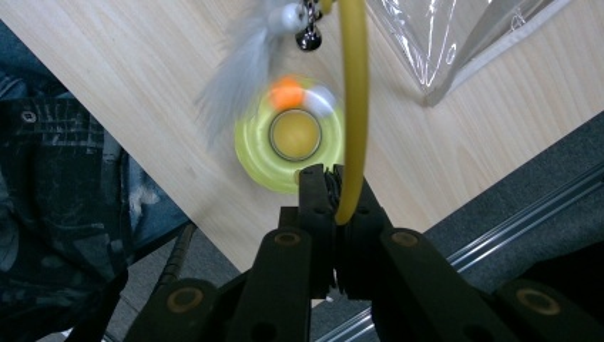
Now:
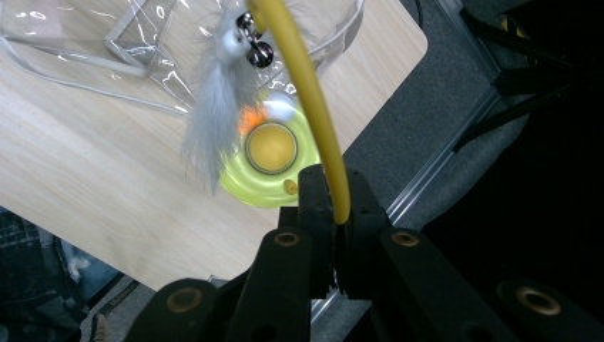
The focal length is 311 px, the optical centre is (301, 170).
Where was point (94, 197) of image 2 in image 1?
[186, 103]
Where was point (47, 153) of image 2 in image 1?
[136, 14]
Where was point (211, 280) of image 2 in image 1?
hidden
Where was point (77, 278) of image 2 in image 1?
[137, 216]
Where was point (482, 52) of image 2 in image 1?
out of view
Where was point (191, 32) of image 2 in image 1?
out of view
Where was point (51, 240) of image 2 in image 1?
[118, 154]
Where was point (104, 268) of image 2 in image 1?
[174, 210]
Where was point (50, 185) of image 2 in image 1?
[130, 68]
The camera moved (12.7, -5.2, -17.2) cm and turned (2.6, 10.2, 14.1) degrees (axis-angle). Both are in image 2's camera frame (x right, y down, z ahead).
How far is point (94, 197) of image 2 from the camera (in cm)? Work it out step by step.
Match in image 1: (186, 103)
Lens distortion: small
Without the rotation = (186, 103) rotated by (-2.6, -10.2, -14.1) degrees = (107, 152)
Shift in y = 152 - 197 = -45 px
Pixels from centre = 152 - 170 = -18 px
Depth = (focal length * move down - pixels from centre * move ahead) / shift = (311 * (-5.2) - (-18) * (-17.2)) / (-45) = (-1617.2 - 309.6) / (-45) = -1926.8 / (-45) = 42.8 cm
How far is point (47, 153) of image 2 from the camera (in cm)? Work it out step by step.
Match in image 1: (136, 14)
Lens distortion: small
Without the rotation = (136, 14) rotated by (-2.6, -10.2, -14.1) degrees = (24, 69)
Shift in y = 69 - 153 = -84 px
Pixels from centre = 69 - 170 = -101 px
Depth = (focal length * move down - pixels from centre * move ahead) / shift = (311 * (-5.2) - (-101) * (-17.2)) / (-84) = (-1617.2 - 1737.2) / (-84) = -3354.4 / (-84) = 39.9 cm
